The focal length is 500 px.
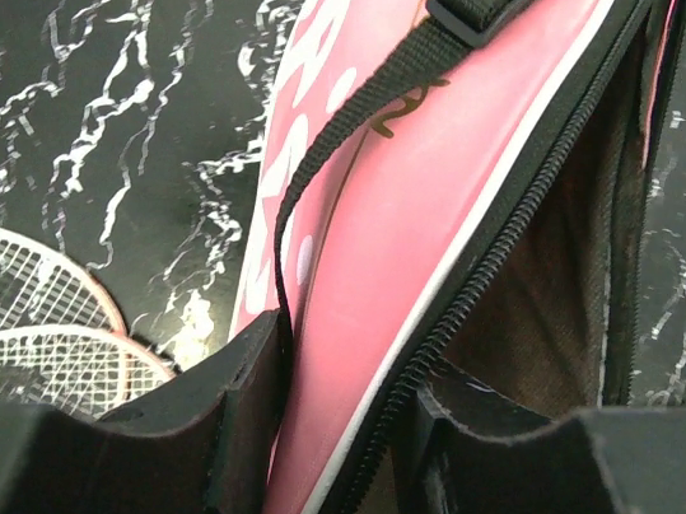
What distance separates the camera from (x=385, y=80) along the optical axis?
0.387ft

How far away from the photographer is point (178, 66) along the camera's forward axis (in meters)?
0.411

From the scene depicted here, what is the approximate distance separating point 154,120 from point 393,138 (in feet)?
1.142

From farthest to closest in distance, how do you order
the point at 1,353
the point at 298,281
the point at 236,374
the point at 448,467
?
the point at 1,353 → the point at 298,281 → the point at 236,374 → the point at 448,467

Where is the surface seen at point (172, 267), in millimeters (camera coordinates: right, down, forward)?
(-138, 9, 401)

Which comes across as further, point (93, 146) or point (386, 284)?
point (93, 146)

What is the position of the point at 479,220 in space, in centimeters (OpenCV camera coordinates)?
(2.6, -0.7, 9.5)

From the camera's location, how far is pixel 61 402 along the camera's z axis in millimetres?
383

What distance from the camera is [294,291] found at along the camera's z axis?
0.443ft

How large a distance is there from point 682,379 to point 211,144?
0.451m

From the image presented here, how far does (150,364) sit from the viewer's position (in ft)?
1.272

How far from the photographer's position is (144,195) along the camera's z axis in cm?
40.2

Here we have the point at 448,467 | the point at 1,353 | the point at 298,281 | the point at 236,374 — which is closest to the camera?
the point at 448,467

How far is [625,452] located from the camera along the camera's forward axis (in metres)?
0.033

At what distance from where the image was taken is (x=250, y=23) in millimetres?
418

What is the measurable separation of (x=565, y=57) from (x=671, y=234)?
422mm

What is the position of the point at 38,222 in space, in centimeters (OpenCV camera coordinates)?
(-24.6, -2.8, 39.5)

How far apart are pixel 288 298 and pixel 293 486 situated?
0.049 metres

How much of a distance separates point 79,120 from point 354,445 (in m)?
0.403

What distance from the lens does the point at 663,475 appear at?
0.031m

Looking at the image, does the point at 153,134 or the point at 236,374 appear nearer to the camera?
the point at 236,374

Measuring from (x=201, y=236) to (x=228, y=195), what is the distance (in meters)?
0.040

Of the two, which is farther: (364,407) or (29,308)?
(29,308)
